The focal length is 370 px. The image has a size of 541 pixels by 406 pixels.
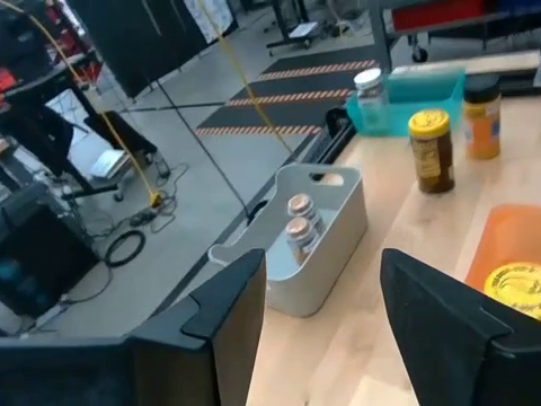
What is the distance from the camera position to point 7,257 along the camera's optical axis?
1995mm

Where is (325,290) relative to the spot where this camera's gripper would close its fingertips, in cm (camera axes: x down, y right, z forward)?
(8.3, 4.9, 31.7)

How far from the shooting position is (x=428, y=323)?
0.075m

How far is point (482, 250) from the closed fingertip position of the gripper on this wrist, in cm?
29.9

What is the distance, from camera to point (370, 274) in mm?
437

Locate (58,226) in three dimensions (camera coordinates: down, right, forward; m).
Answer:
(0.136, -1.238, 2.181)

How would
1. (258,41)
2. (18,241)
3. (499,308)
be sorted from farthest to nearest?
(258,41) → (18,241) → (499,308)

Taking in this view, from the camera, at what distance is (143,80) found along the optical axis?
5.102 meters

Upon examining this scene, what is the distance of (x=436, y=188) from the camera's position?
48.8cm

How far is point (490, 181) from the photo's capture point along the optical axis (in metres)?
0.476

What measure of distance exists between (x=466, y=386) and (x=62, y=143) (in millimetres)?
3334

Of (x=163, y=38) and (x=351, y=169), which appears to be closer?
(x=351, y=169)

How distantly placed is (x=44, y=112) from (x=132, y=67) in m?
2.405

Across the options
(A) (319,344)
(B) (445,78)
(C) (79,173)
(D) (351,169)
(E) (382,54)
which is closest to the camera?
(A) (319,344)

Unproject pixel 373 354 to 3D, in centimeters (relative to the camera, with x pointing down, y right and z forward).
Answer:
(15.2, 10.4, 35.9)

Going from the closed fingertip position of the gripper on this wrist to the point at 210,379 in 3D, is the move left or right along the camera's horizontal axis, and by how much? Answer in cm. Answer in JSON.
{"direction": "left", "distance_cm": 2.5}

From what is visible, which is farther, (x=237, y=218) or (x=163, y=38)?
(x=163, y=38)

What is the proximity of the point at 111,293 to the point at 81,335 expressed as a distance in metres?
0.254

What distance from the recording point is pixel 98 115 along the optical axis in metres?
2.990

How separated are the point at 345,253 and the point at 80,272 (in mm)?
2263

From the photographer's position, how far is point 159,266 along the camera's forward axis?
6.795 feet

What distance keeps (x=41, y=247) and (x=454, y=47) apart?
10.192 ft

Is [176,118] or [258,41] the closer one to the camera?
[176,118]

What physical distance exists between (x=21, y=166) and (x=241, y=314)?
2820 millimetres

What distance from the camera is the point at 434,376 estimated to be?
0.240ft

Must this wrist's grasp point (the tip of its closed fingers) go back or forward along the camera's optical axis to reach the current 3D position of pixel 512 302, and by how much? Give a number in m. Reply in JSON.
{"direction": "forward", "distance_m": 0.127}

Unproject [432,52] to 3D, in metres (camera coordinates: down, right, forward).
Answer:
(-1.178, 1.268, 2.795)
